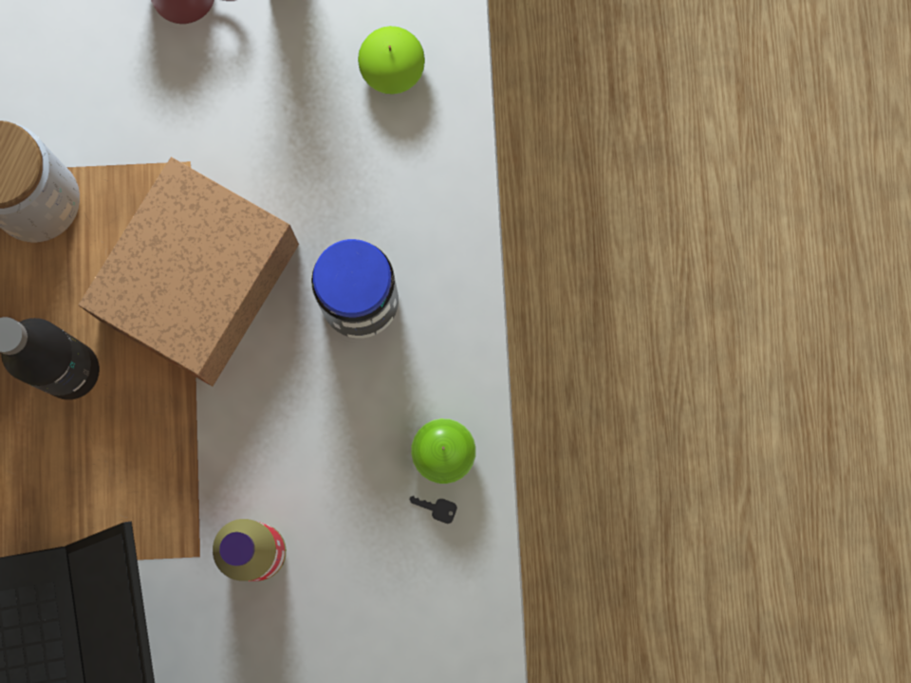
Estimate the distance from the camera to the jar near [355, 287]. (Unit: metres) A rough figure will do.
1.5 m.
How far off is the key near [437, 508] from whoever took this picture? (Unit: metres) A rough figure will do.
1.6 m.
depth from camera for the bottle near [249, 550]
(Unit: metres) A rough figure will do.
1.4 m.
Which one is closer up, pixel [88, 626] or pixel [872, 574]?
Pixel [88, 626].
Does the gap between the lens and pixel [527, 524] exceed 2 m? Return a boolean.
True
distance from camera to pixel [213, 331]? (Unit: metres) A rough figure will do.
1.5 m.
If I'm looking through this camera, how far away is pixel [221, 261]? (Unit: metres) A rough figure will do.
1.5 m.
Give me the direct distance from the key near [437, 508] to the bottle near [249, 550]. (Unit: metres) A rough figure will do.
0.2 m.
